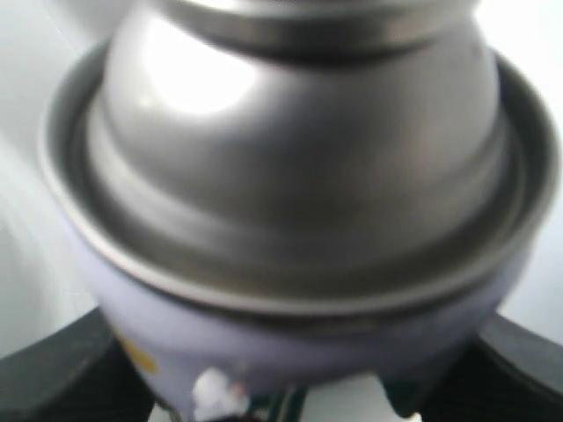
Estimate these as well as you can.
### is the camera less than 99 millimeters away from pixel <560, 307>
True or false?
False.

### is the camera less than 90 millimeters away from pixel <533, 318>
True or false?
False.

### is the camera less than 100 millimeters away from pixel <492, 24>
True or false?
False.

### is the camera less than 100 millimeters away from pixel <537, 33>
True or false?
False.

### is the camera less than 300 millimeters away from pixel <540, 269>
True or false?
True.

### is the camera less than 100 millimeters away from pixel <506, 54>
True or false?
False.

